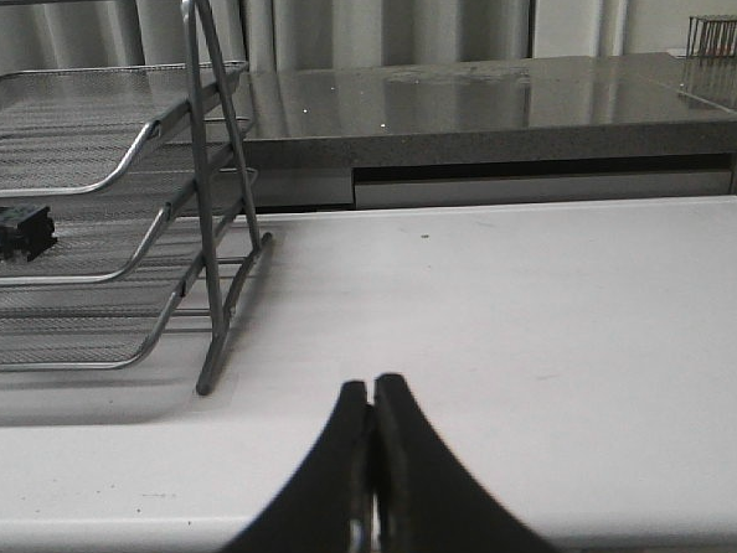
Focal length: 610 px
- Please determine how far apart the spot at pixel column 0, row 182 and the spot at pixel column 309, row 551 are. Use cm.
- approx. 40.3 cm
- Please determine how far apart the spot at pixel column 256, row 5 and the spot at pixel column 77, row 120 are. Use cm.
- approx. 77.5 cm
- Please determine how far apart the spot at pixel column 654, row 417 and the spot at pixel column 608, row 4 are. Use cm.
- approx. 104.1 cm
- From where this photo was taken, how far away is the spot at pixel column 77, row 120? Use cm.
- approx. 56.6 cm
